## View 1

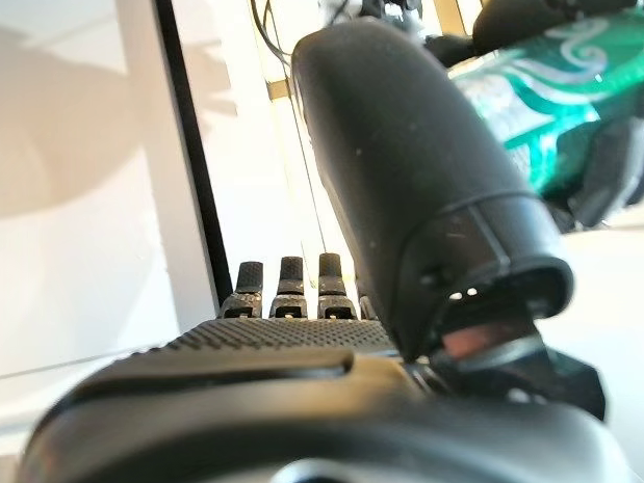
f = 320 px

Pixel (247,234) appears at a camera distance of 30.5 cm.
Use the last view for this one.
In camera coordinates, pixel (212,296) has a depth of 31.2 cm.
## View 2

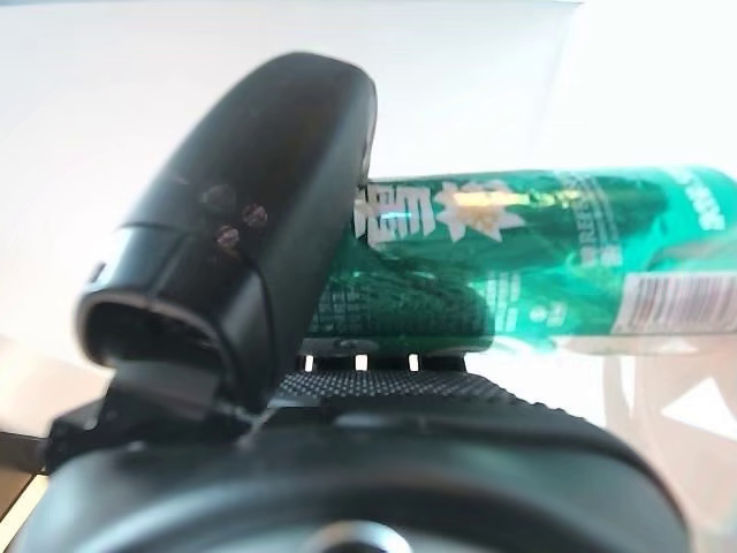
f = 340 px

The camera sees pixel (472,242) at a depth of 8.2 cm.
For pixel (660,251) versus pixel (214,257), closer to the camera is pixel (214,257).
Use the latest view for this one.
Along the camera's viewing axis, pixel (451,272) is 8.2 cm out.
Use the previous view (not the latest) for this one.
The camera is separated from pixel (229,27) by 32.0 cm.
